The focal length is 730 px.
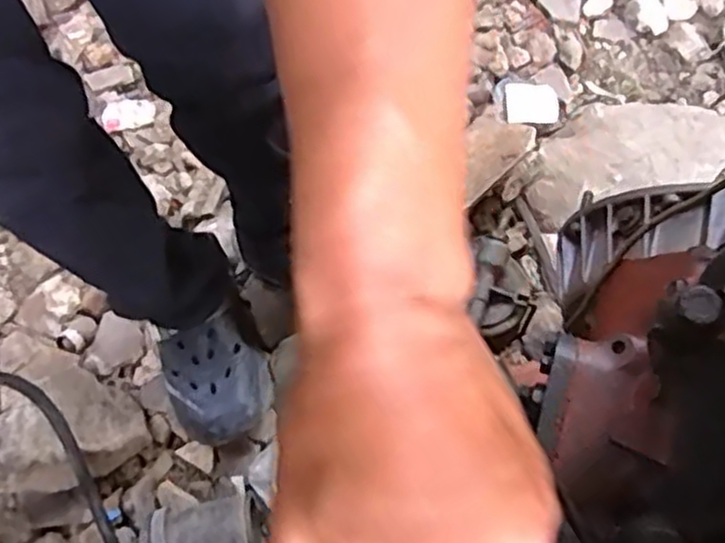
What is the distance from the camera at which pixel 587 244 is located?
0.612 metres

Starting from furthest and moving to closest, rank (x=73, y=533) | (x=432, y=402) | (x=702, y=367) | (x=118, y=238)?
(x=73, y=533), (x=118, y=238), (x=702, y=367), (x=432, y=402)

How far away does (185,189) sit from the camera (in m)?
1.109

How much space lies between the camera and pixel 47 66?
593mm

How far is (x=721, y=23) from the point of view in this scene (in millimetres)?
1097

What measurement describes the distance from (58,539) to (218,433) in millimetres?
224

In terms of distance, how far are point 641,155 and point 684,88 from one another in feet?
0.548

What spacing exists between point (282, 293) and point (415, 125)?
787mm

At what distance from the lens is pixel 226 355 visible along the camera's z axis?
0.904 metres

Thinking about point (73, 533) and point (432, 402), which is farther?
point (73, 533)

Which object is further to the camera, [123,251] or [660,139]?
[660,139]

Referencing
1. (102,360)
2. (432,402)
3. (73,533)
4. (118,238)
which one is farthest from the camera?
(102,360)

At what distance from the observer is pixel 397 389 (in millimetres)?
200

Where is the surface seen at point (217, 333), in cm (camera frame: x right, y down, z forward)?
(-17.3, 7.3, 90.6)

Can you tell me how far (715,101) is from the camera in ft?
3.453

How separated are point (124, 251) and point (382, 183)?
58.6cm

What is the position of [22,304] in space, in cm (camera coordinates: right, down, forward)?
(-46.0, 4.1, 103.3)

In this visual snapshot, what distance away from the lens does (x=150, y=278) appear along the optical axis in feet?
2.478

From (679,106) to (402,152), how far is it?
986 mm

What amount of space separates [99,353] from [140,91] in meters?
0.438

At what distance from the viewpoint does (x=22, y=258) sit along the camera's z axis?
1.069 m

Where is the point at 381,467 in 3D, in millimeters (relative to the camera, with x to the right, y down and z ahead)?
(5, 49, 191)

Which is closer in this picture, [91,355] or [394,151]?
[394,151]
